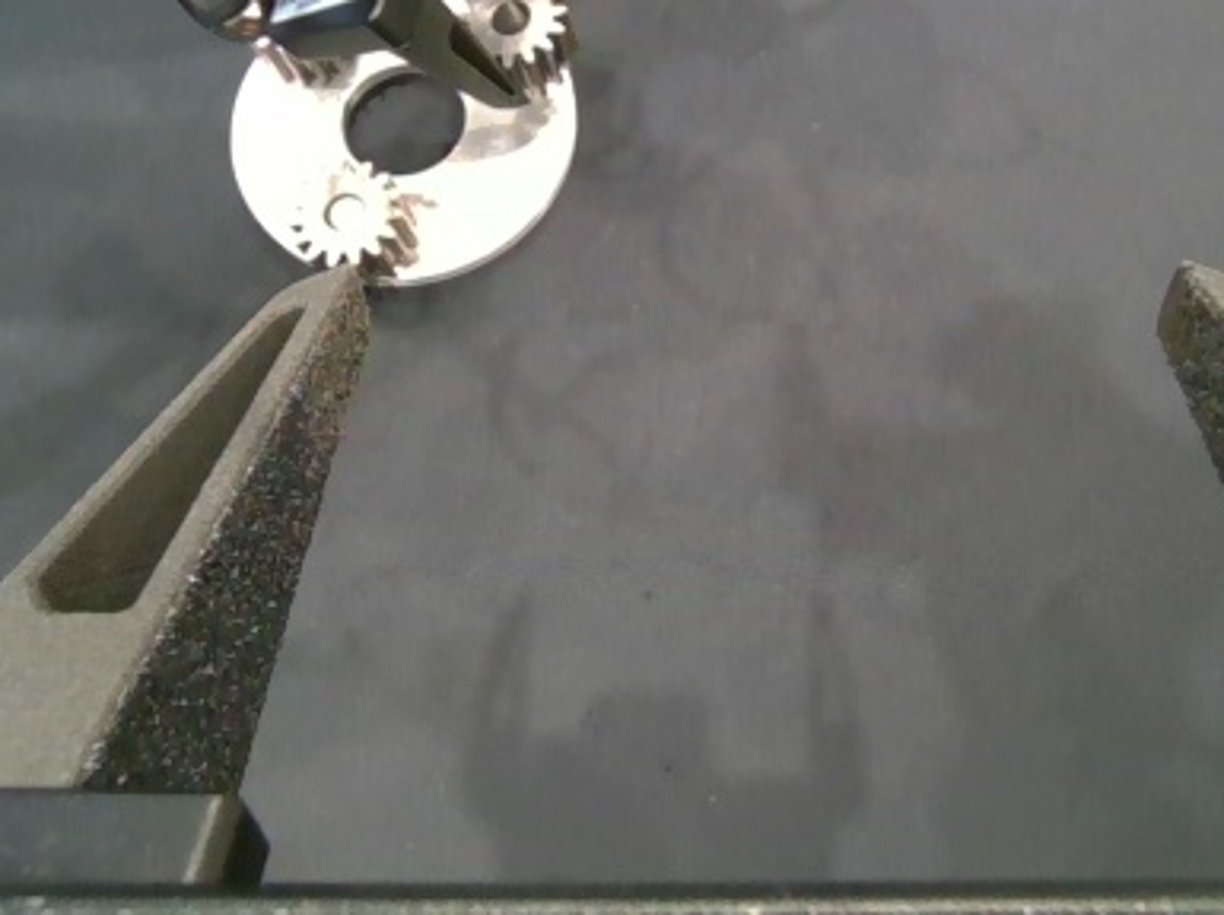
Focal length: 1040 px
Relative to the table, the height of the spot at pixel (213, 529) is 29.1 cm.
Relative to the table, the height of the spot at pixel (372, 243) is 1.8 cm.
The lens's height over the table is 37.6 cm.
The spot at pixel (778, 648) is 0.0 cm above the table.
